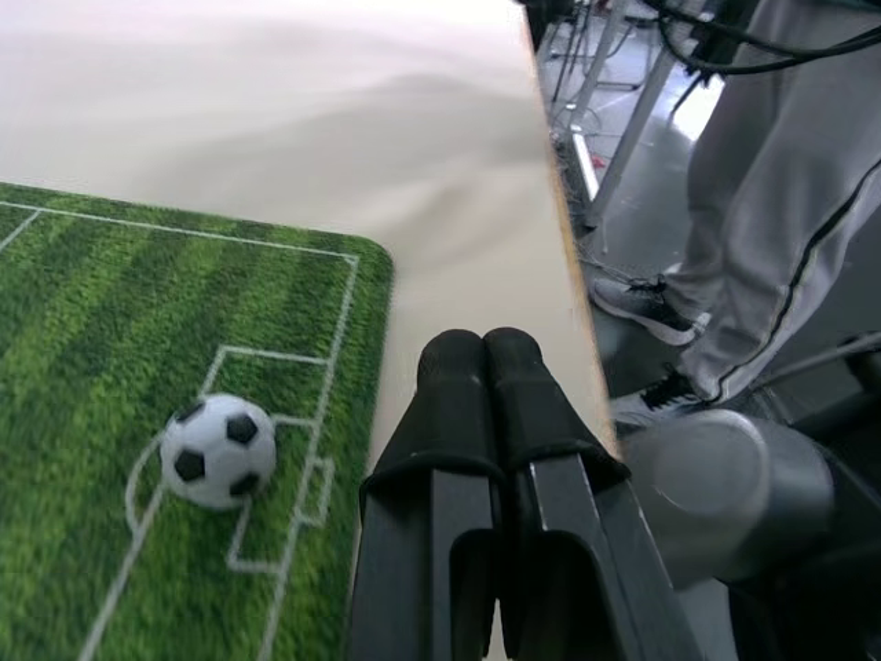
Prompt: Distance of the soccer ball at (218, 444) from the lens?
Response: 11.4 centimeters

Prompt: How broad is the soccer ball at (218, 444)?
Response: 2.3 centimeters

